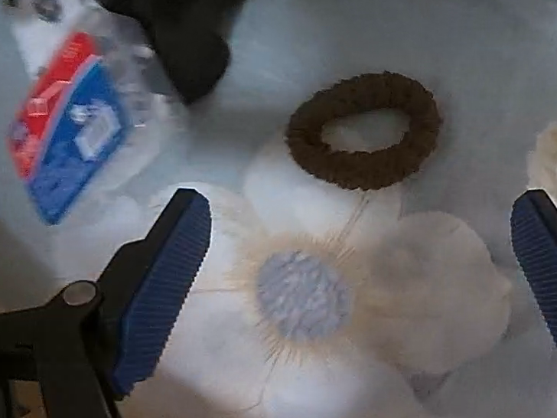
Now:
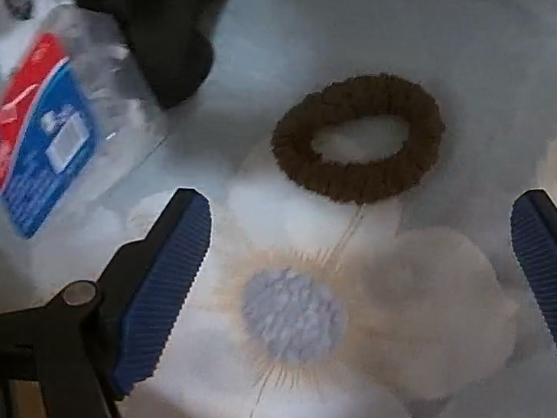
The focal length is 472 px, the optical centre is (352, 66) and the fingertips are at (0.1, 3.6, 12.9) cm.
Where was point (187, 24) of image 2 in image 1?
[206, 28]
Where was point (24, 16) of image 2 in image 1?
[51, 18]
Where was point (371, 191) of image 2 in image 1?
[375, 179]
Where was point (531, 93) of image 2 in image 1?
[521, 90]
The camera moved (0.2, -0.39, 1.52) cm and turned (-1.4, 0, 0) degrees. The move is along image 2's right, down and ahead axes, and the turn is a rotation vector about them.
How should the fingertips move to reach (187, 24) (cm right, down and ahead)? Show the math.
Same point in image 1: (206, 28)
Lens distortion: too large to triangulate
Estimated depth ≈ 14.1 cm
Right of the camera ≈ -5.1 cm
Down from the camera ≈ -1.3 cm
From the fingertips = (right, down, depth) - fingertips = (-5.1, -1.3, 14.1) - (0.1, 3.6, 12.9) = (-5.2, -4.9, 1.2) cm
If I closed now, would that point be between the fingertips? no
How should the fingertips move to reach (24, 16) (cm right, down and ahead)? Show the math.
Same point in image 1: (51, 18)
Lens distortion: too large to triangulate
Estimated depth ≈ 13.4 cm
Right of the camera ≈ -11.4 cm
Down from the camera ≈ -1.7 cm
From the fingertips = (right, down, depth) - fingertips = (-11.4, -1.7, 13.4) - (0.1, 3.6, 12.9) = (-11.5, -5.3, 0.5) cm
If I closed now, would that point be between the fingertips? no
